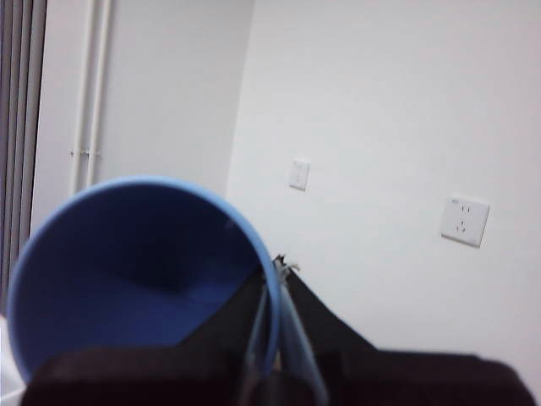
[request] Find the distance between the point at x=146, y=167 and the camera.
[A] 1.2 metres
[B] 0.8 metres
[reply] A
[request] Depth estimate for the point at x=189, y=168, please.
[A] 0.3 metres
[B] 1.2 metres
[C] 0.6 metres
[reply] B
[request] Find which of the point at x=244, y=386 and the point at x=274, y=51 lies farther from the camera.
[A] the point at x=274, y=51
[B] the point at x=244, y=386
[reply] A
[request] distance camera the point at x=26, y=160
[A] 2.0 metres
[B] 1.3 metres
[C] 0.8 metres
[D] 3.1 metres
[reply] B
